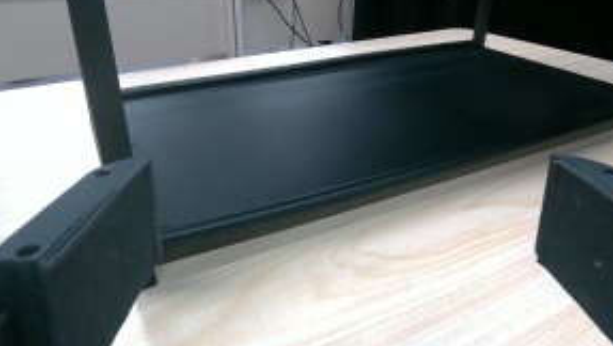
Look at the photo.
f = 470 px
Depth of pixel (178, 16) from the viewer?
About 149.7 cm.
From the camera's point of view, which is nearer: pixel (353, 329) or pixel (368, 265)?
Pixel (353, 329).
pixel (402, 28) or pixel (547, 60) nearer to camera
Pixel (547, 60).
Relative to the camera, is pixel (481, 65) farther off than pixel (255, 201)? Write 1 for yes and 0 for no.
1
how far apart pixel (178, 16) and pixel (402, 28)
About 72.9 cm.
